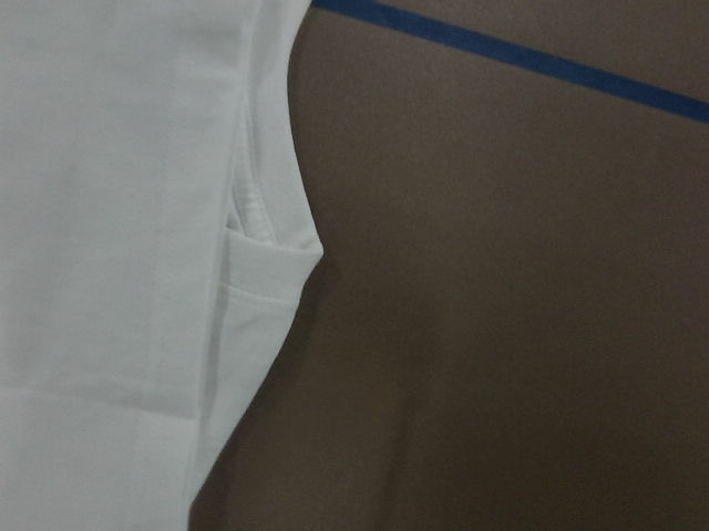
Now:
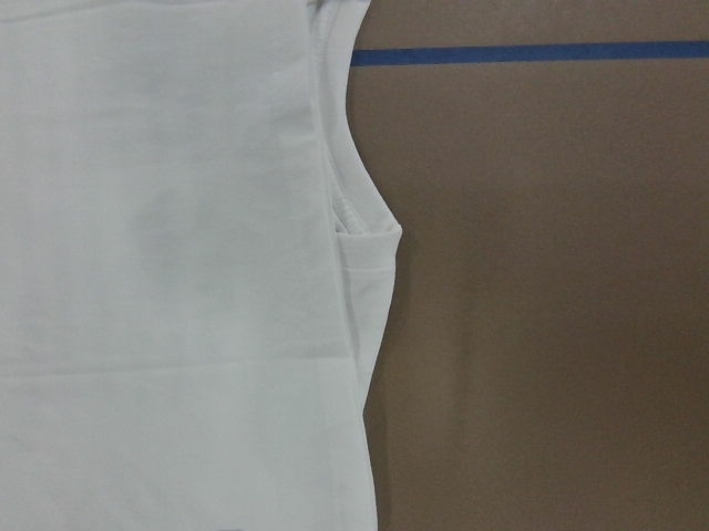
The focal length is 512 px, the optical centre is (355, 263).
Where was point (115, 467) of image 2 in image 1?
out of view
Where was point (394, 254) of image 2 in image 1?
[303, 285]
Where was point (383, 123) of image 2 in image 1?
[337, 96]
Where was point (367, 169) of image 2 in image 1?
[296, 152]
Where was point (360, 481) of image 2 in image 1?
out of view
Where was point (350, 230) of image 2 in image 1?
[248, 231]
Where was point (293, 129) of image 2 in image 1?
[202, 56]
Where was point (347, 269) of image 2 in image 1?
[227, 286]
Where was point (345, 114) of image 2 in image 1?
[286, 64]
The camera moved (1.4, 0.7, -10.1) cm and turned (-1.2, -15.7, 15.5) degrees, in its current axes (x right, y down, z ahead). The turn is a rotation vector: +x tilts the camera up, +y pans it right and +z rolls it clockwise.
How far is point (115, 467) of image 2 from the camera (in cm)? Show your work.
In image 1: out of view, so can't triangulate
Depth ≈ 31.2 cm
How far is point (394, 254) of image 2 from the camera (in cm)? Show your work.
In image 1: (303, 285)
Lens distortion: small
With the camera's turn undone = (303, 285) rotated by (1.2, 15.7, -15.5) degrees = (449, 269)
Parallax in x = 449 − 394 = 55 px
Pixels from centre = 449 − 355 = 94 px
Depth = (focal length × move right − pixels from centre × move ahead) / parallax = (512 × 1.4 − 94 × (-10.1)) / 55 = (716.8 − (-949.4)) / 55 = 1666.2 / 55 = 30.3 cm
